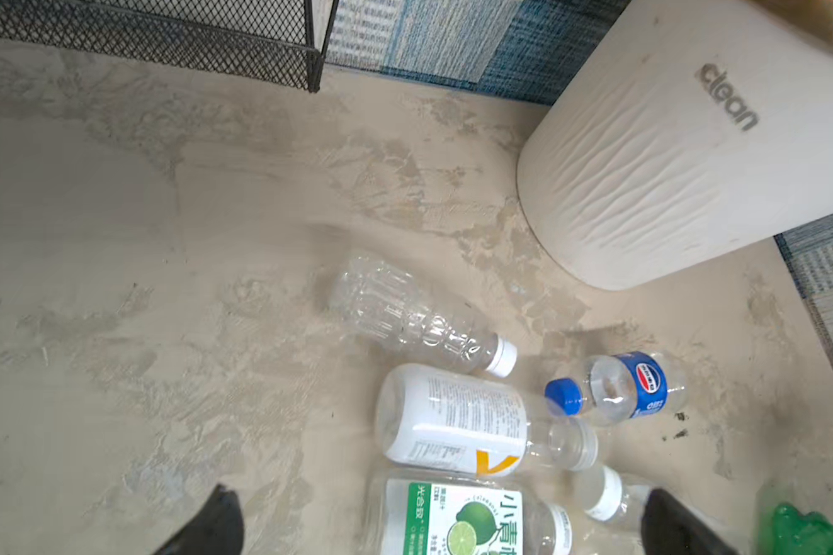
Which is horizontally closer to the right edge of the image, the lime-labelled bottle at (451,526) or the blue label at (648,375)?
The blue label

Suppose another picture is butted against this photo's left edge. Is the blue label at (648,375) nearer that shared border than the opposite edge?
No

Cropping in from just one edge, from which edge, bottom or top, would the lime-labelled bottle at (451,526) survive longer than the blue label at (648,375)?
Top

